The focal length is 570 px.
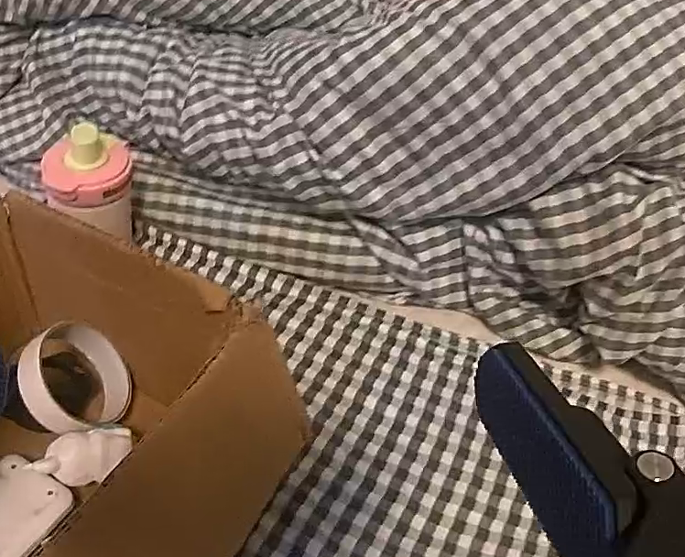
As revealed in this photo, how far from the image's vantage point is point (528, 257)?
0.49 meters

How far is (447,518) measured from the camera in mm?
386

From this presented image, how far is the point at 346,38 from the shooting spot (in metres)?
0.45

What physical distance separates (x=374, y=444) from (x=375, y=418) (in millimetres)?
25

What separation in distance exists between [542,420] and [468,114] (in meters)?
0.37

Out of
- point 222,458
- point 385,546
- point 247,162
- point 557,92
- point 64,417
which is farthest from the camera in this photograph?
point 247,162

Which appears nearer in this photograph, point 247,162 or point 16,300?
point 16,300

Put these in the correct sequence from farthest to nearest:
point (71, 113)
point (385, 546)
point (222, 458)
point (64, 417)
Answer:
point (71, 113), point (385, 546), point (64, 417), point (222, 458)

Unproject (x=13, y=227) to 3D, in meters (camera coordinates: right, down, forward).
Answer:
(-0.249, -0.032, 0.378)

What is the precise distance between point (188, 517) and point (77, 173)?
317 mm

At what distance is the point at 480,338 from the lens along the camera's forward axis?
0.53m

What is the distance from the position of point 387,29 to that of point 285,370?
0.928 feet

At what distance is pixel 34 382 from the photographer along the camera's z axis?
333mm

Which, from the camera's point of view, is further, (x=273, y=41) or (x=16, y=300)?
(x=273, y=41)

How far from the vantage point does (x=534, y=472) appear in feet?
0.33

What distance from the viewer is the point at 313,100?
18.31 inches

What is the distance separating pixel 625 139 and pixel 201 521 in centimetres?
39.1

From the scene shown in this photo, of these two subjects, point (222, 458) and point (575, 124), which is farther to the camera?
point (575, 124)

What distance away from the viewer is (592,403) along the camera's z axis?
0.47 meters

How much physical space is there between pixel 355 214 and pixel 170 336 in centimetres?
23.3

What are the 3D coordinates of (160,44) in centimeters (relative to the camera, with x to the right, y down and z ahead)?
(-18.9, -24.6, 54.0)

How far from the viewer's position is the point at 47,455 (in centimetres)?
33.2

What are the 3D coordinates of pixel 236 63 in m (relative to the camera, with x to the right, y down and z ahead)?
(-0.103, -0.213, 0.529)
